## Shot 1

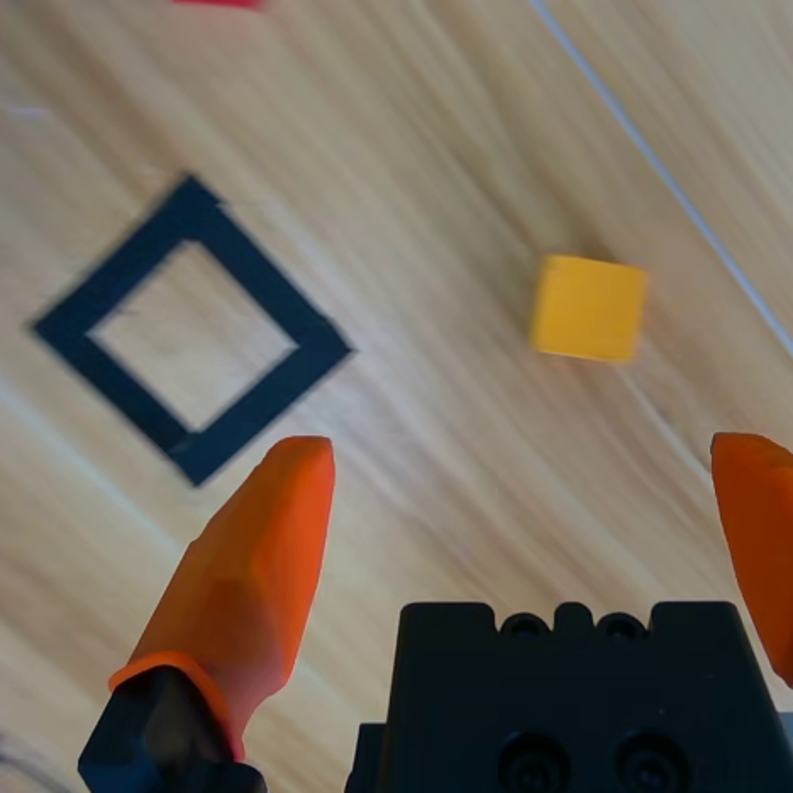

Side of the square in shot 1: left.
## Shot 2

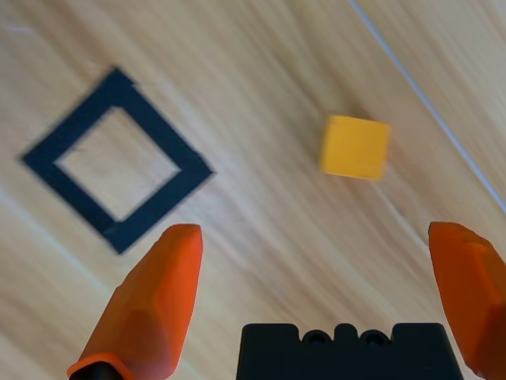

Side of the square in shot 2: left.
